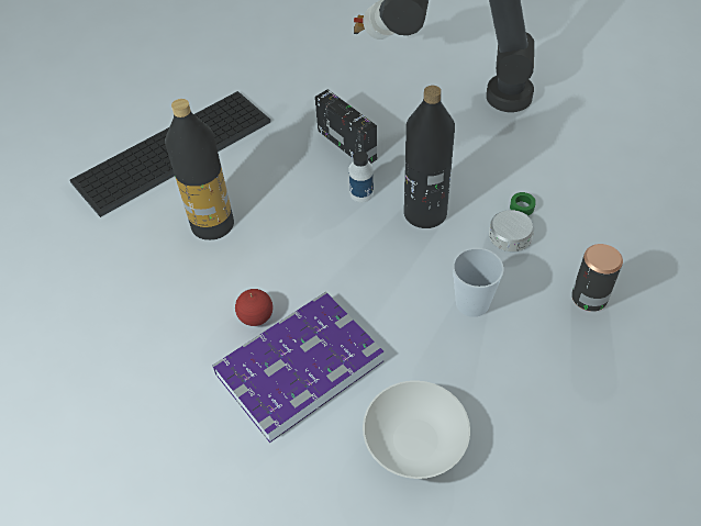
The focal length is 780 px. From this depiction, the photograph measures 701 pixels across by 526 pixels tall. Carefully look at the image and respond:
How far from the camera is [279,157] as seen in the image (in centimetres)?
169.5

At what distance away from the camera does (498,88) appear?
5.757 ft

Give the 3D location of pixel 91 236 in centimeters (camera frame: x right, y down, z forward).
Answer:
(-52.2, -5.3, 157.4)

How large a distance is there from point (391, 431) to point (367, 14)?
842mm

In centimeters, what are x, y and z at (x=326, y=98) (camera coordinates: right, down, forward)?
(-5.0, -35.0, 165.9)

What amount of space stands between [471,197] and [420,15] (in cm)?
37.9

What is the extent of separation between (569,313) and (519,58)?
57.6 cm

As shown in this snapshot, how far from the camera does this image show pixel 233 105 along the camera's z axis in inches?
70.10

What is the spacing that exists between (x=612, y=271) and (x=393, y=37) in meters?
0.912

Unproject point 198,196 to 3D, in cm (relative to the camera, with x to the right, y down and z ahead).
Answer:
(-28.4, -12.5, 145.6)

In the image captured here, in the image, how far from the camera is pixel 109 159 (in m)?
1.690

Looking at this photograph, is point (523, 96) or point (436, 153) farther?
point (523, 96)

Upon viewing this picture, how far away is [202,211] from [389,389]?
508 millimetres

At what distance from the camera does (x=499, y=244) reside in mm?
1502

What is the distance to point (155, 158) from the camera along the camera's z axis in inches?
66.26

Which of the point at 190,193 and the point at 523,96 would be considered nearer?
the point at 190,193

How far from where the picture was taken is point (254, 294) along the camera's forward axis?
1391mm

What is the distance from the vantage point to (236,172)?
5.483 feet

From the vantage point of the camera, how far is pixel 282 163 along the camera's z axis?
168.5cm

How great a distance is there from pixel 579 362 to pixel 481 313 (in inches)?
7.53
